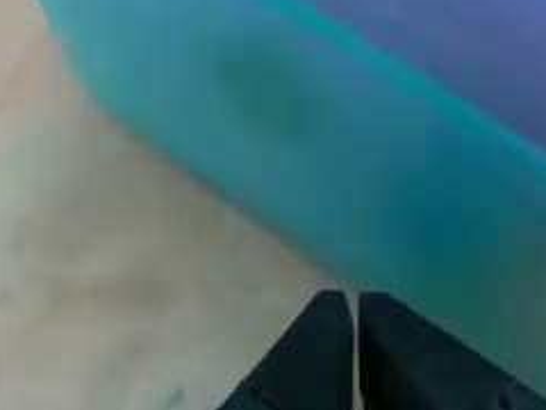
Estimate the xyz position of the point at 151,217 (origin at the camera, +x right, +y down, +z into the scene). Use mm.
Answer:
(-22, 2, 135)

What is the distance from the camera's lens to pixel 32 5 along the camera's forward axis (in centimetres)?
15.1

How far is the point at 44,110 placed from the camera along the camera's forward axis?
0.14 m

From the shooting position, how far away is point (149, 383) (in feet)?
0.41

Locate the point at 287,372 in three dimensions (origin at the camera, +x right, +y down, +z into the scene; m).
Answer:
(0.002, 0.018, 0.079)

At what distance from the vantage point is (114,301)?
0.422 ft

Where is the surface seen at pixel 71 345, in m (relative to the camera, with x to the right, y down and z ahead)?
(-0.034, 0.023, 0.125)

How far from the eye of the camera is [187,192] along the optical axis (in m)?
0.14

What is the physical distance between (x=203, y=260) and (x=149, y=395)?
25 millimetres

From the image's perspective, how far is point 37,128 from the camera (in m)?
0.14

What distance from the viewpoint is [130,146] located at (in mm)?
141

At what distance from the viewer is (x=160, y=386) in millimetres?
124

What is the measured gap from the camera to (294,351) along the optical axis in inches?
3.33
